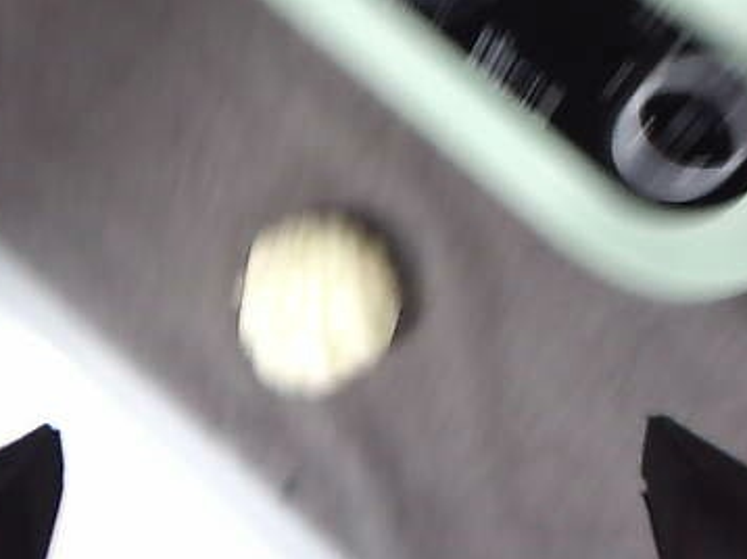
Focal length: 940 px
to reach the pleated bun @ <318, 303> do the jaws go right? (yes/no) no
Compute the distance along the gripper's forward axis from the finger tips to the pleated bun @ <318, 303>. I need it in m. Answer in a sentence. The gripper's remaining advance to be level with the pleated bun @ <318, 303> is 0.17 metres.
